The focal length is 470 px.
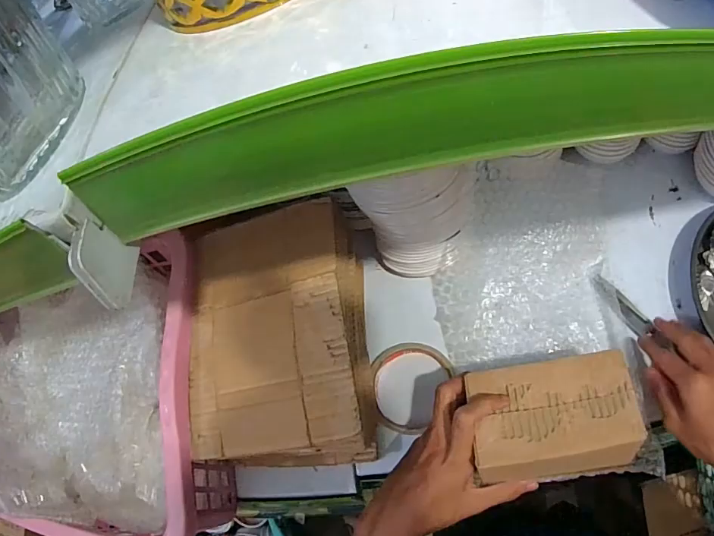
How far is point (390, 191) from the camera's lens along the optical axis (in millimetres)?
390

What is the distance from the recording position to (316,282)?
368 millimetres

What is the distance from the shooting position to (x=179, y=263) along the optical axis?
1.364 feet

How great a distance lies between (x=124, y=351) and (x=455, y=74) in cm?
37.7

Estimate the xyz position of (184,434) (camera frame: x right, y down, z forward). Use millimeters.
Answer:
(-150, 132, 349)

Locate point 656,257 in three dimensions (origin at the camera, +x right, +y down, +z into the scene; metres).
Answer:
(0.311, -0.010, 0.415)

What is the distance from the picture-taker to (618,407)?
29.5 centimetres

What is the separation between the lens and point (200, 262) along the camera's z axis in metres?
0.440

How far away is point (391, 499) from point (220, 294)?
8.64 inches

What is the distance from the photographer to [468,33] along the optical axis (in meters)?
0.126

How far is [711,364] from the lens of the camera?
297mm

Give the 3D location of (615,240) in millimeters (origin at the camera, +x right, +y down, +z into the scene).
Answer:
(271, -29, 436)

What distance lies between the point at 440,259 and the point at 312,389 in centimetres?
18.7

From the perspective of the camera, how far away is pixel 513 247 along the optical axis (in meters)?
0.417

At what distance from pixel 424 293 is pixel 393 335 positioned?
0.056 metres

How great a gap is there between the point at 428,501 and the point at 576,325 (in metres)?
0.220

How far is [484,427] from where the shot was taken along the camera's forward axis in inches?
12.77
